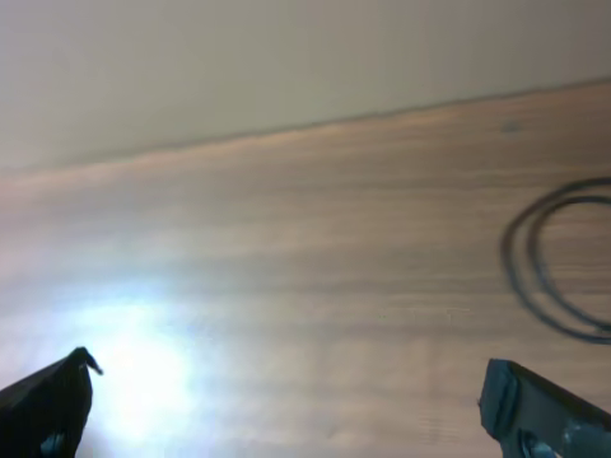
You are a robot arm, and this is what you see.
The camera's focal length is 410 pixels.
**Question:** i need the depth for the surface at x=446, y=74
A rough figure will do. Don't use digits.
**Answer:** Forty-nine centimetres.

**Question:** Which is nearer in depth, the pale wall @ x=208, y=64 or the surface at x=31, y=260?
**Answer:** The pale wall @ x=208, y=64.

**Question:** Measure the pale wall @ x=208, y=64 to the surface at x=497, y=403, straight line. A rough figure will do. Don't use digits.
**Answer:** Forty-eight centimetres.

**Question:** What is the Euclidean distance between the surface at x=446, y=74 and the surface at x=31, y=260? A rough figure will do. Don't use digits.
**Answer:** Sixty-one centimetres.

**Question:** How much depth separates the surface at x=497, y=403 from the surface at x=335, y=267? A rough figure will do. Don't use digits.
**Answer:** Thirty-seven centimetres.

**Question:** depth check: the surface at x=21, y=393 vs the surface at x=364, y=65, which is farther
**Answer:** The surface at x=364, y=65.

